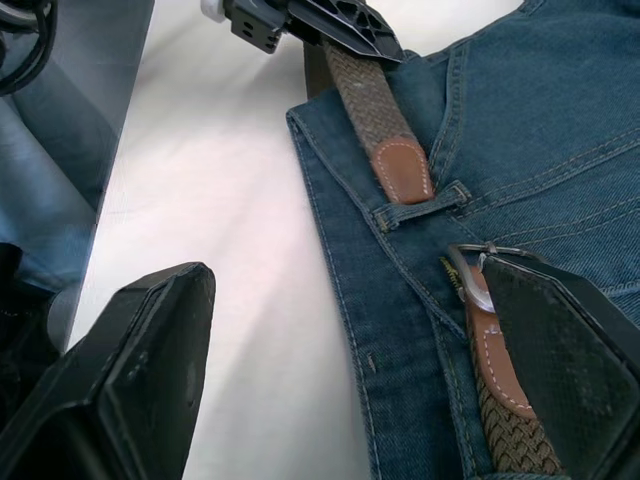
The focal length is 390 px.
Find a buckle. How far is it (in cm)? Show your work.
Pixel: (350, 22)
Edge pixels: (231, 21), (393, 32)
Size in the image = √((393 - 231)² + (32 - 21)²) = 162 px
True size ≈ 9.7 cm
Depth = focal length × true size / size in the image = 390 × 9.7 / 162 = 23.4 cm
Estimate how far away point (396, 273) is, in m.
0.179
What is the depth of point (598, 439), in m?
0.061
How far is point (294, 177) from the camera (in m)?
0.244
